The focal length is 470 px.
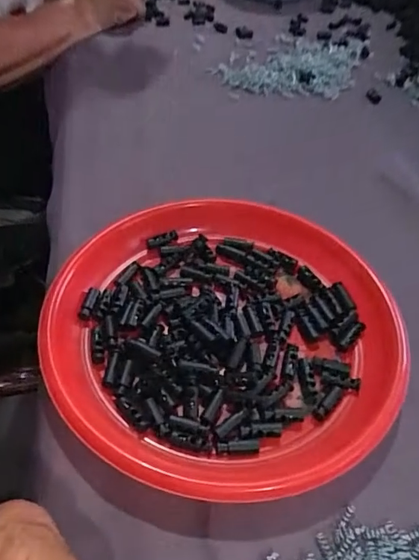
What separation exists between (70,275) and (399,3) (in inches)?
25.86

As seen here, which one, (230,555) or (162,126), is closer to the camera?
(230,555)

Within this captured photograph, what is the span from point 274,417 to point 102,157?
53.6 cm

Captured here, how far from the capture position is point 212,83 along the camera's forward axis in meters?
0.56

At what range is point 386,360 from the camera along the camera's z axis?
0.29 meters

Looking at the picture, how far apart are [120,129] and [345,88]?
28.6 centimetres

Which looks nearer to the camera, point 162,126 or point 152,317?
point 152,317

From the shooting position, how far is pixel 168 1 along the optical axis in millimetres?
715

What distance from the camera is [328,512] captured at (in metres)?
0.25

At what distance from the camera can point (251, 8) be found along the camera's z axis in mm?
714

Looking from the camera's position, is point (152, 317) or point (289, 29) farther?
point (289, 29)

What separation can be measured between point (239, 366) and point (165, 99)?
0.40 m

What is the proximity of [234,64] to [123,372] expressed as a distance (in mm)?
444

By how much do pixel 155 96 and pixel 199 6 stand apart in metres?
0.20

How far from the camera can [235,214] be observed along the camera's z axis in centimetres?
37.3

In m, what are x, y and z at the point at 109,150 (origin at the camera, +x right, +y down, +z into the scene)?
(-0.145, -0.183, 0.687)

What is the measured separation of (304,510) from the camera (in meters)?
0.25

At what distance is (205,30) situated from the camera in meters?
0.66

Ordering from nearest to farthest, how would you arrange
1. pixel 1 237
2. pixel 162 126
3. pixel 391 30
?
pixel 1 237 → pixel 162 126 → pixel 391 30

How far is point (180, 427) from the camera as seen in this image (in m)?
0.27

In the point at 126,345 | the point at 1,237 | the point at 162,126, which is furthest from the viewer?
the point at 162,126

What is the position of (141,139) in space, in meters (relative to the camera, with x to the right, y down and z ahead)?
(-0.094, -0.190, 0.658)

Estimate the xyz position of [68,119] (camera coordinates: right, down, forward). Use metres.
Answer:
(-0.185, -0.207, 0.627)
